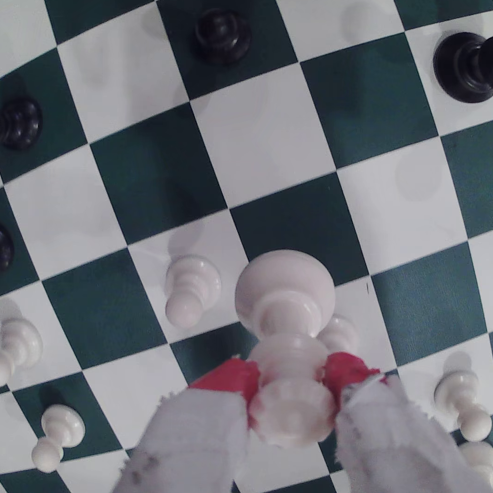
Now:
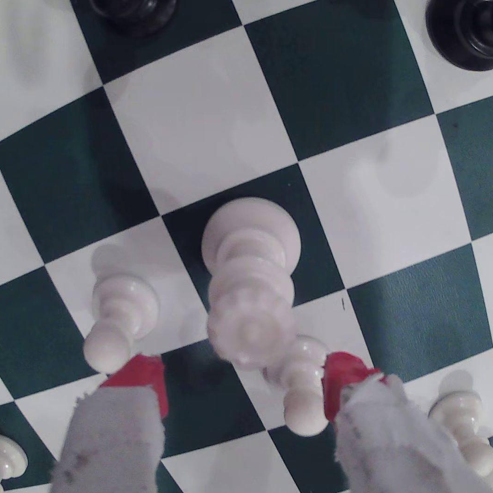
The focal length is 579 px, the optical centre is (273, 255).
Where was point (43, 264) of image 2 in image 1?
[126, 245]
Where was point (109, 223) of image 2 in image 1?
[185, 213]
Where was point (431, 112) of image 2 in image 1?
[436, 134]
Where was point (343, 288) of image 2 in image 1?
[368, 274]
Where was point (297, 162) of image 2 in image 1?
[336, 170]
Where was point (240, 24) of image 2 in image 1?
[297, 61]
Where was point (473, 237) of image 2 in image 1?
[469, 236]
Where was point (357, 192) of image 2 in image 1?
[380, 196]
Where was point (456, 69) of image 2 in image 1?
[456, 101]
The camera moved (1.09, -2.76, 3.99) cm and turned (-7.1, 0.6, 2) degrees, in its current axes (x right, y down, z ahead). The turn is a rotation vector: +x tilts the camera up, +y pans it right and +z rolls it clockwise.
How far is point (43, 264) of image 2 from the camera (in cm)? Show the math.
In image 1: (126, 245)
Lens distortion: too large to triangulate
Depth by eye ≈ 14.8 cm
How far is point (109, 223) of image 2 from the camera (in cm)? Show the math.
In image 1: (185, 213)
Lens distortion: too large to triangulate
Depth by eye ≈ 14.5 cm
